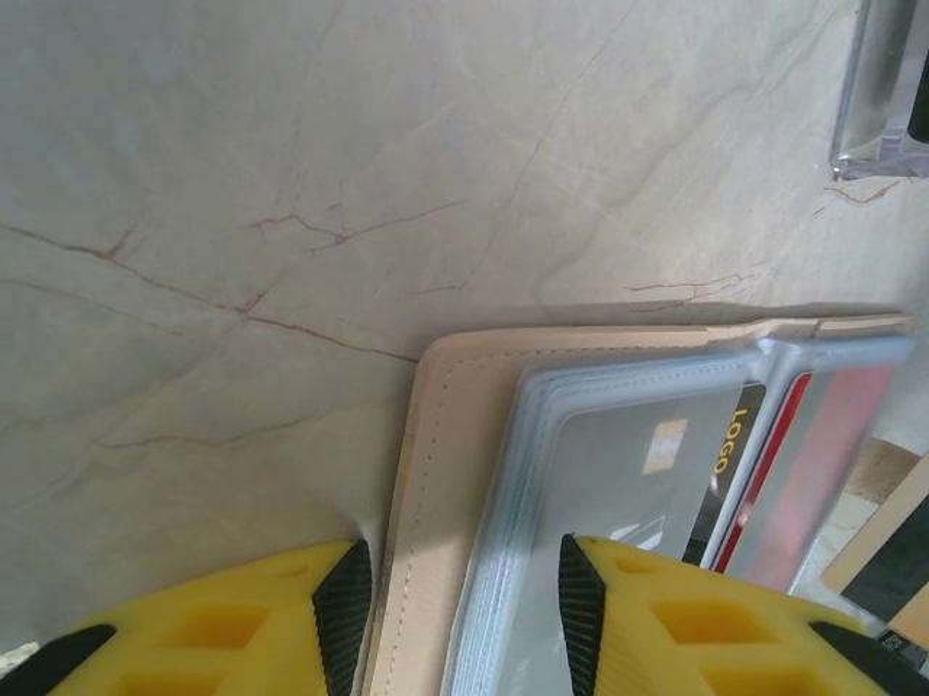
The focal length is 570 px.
**Question:** wrist view, fingers at the dark grey VIP card located at x=752, y=395, up or down?
**Answer:** Up in the wrist-cam view.

**Question:** In which direction and by how much should the end effector translate sideways to align with the dark grey VIP card located at x=752, y=395? A rough figure will do.
**Answer:** Looks like 6cm to the right.

**Question:** How much reach is still needed along the approach axis to get level with the dark grey VIP card located at x=752, y=395? A rough figure will do.
**Answer:** 3cm ahead.

